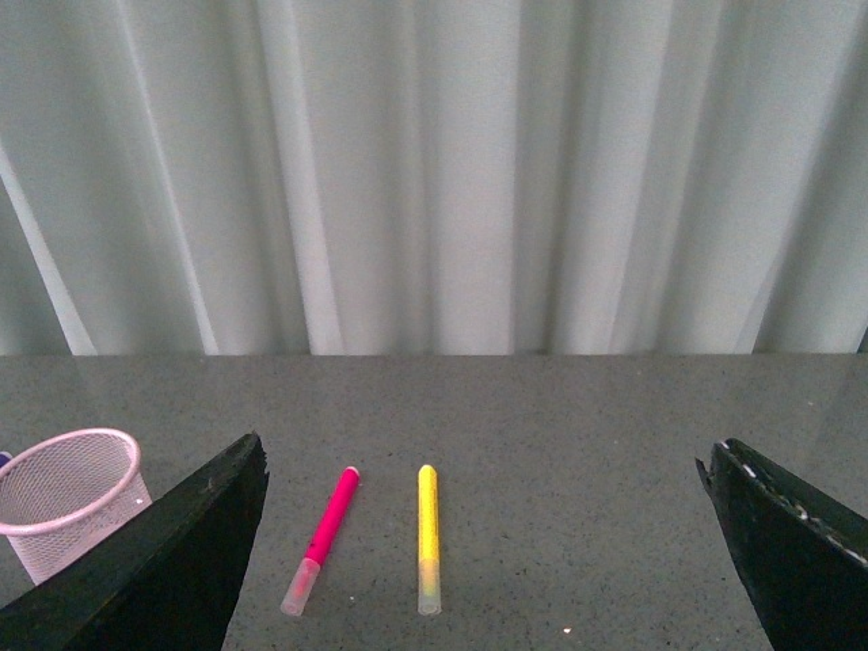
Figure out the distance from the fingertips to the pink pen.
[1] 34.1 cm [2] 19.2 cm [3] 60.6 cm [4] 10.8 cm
1
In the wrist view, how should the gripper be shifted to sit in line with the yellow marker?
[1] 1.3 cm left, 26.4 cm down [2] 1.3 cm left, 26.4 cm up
1
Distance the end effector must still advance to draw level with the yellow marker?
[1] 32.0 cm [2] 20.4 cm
2
